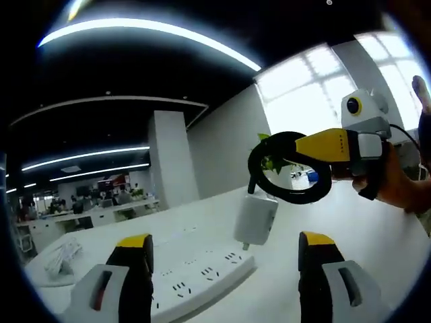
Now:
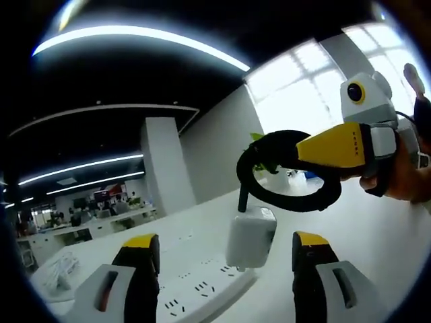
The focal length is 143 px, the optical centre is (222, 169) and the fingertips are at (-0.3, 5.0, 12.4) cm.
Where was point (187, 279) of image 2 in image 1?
[193, 265]
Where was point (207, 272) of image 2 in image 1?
[212, 260]
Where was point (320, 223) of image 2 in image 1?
[320, 222]
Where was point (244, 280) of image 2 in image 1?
[246, 268]
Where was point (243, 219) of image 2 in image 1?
[251, 198]
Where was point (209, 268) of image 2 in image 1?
[214, 256]
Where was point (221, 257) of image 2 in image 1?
[225, 246]
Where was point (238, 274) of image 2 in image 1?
[241, 262]
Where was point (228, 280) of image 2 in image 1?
[232, 267]
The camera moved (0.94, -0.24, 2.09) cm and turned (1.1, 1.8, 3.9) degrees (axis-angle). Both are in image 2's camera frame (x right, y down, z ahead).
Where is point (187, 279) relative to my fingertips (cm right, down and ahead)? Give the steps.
In image 1: (193, 265)
Lens distortion: too large to triangulate
Depth by eye: about 14.1 cm
Right of the camera: about -4.5 cm
Down from the camera: about 14.2 cm
From the fingertips = (right, down, depth) - fingertips = (-4.5, 14.2, 14.1) - (-0.3, 5.0, 12.4) = (-4.2, 9.2, 1.7) cm
Between the fingers? no
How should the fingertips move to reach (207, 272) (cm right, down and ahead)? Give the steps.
In image 1: (212, 260)
Lens distortion: too large to triangulate
Depth by eye: about 15.1 cm
Right of the camera: about -1.9 cm
Down from the camera: about 13.5 cm
From the fingertips = (right, down, depth) - fingertips = (-1.9, 13.5, 15.1) - (-0.3, 5.0, 12.4) = (-1.6, 8.5, 2.7) cm
Between the fingers? no
